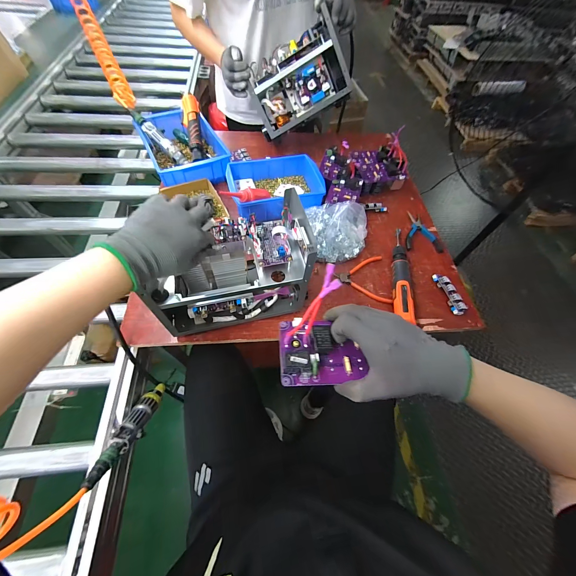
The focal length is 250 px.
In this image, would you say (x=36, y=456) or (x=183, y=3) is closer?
(x=36, y=456)

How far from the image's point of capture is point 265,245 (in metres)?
0.449

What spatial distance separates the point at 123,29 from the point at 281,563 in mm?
2649

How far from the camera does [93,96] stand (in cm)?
130.6

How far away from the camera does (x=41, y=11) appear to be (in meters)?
1.624

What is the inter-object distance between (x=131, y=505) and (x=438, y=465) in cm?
141.1

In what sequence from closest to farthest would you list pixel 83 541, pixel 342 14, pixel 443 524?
pixel 83 541 → pixel 342 14 → pixel 443 524

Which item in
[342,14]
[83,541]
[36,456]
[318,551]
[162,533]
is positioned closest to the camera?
[318,551]

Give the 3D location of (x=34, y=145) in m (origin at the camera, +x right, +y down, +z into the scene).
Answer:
(-1.027, -0.579, 1.027)

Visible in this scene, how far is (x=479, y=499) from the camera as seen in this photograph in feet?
3.350

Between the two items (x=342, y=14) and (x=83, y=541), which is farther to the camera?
(x=342, y=14)

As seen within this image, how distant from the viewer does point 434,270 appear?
650 millimetres

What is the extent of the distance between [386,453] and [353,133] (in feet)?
7.586

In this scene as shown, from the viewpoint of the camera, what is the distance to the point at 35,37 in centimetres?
159.5

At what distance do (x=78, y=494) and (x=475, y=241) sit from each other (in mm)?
1770

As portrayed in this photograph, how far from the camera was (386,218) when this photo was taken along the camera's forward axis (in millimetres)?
748

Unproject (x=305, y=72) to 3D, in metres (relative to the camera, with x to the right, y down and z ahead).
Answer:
(0.049, -0.612, 0.719)

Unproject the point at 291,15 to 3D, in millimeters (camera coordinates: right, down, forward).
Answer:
(11, -804, 747)

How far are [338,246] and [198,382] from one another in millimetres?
497

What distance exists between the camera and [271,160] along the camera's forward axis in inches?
29.89

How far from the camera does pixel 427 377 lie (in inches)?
10.68

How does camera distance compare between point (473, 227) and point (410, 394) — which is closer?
point (410, 394)

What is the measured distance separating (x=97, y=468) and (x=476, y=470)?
53.09 inches
